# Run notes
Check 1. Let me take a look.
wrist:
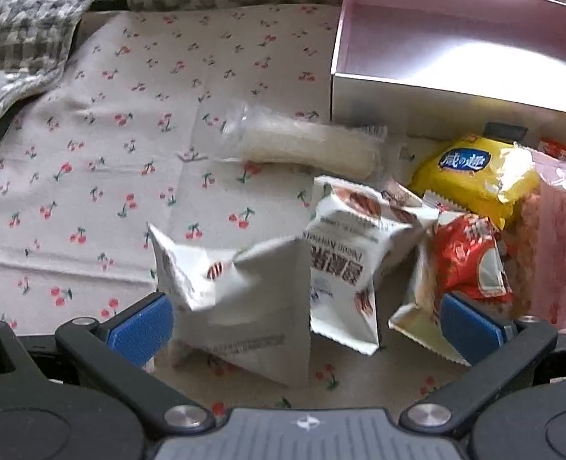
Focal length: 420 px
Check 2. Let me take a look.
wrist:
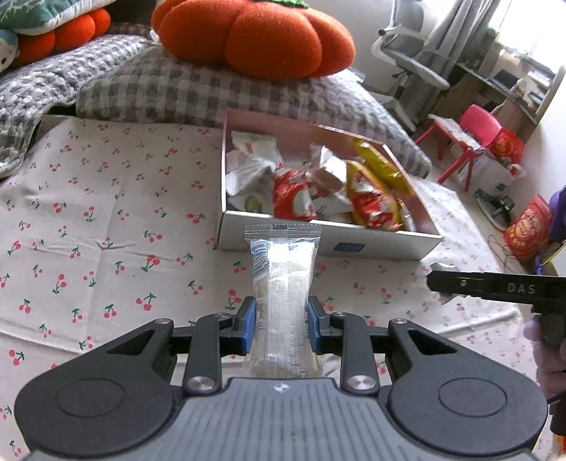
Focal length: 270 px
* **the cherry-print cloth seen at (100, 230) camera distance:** 21.2 cm
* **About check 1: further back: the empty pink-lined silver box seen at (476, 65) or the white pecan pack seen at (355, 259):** the empty pink-lined silver box
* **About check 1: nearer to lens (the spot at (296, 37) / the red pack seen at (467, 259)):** the red pack seen at (467, 259)
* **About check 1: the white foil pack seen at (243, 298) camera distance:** 17.7 cm
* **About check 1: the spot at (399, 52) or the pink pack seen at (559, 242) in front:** the pink pack seen at (559, 242)
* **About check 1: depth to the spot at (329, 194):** 20.8 cm
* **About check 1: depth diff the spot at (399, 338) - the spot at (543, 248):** 3.5 cm
